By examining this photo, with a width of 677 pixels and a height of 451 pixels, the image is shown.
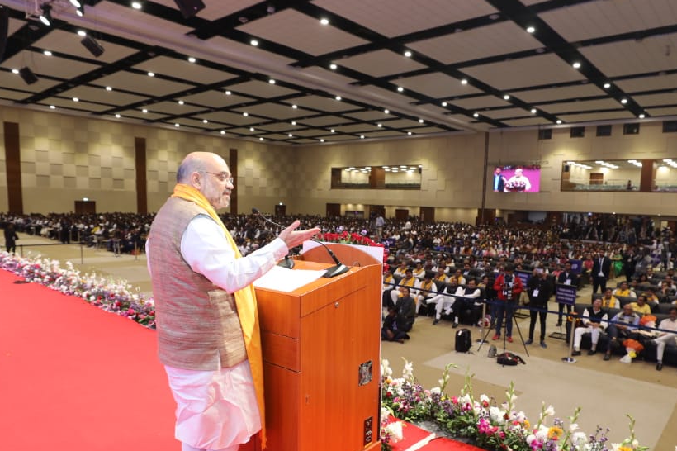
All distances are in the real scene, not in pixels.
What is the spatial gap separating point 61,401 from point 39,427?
18.5 inches

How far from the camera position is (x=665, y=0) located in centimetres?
1010

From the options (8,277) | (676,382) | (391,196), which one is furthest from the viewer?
(391,196)

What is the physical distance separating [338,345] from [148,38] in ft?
48.2

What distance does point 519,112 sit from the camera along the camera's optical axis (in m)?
22.9

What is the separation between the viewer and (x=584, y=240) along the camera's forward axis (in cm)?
2271

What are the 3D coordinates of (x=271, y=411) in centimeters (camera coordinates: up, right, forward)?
(-93, -32, 231)

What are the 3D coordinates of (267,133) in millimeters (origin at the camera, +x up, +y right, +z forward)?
(6125, -4658, 33506)

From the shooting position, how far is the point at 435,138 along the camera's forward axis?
31.5 m

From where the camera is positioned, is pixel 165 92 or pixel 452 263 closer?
pixel 452 263

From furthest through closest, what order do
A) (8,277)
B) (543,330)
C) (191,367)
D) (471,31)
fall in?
(471,31) > (8,277) > (543,330) > (191,367)

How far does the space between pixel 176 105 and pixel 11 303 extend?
63.7ft

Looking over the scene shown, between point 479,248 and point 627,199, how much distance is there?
1165cm

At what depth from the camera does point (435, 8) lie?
11.5m

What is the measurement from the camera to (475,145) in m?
29.6

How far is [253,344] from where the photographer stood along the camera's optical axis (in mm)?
2187

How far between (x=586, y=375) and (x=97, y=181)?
30.8 metres

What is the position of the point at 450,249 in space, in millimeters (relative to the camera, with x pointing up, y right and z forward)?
(-978, 4567, 18683)

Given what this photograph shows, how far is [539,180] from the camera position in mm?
26611

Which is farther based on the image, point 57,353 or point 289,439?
point 57,353

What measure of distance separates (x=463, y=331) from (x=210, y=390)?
246 inches

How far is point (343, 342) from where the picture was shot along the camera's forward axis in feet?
7.95
